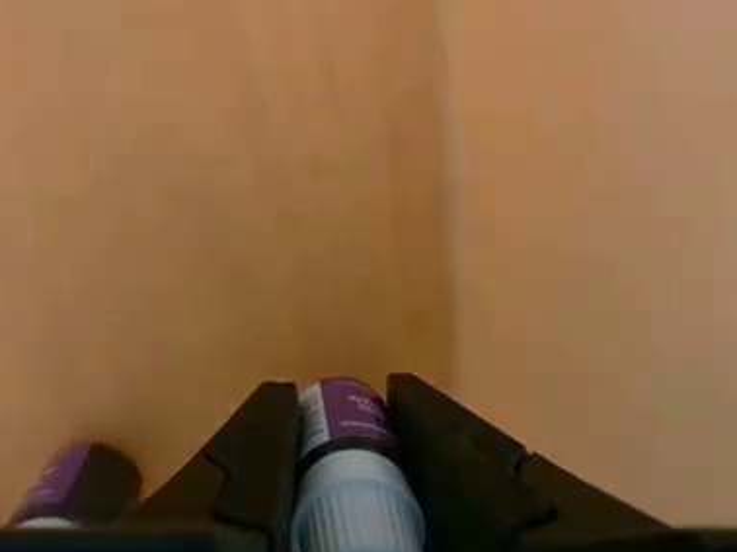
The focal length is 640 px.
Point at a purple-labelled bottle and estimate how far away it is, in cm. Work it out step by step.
Location: (84, 492)
Edges: (32, 485), (139, 485)
Span in pixels = 139 - 32 = 107 px
Physical span ≈ 1.9 cm
Depth = focal length * physical span / span in pixels = 640 * 1.9 / 107 = 11.4 cm
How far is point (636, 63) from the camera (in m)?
0.10
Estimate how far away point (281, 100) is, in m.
0.10
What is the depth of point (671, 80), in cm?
10.6
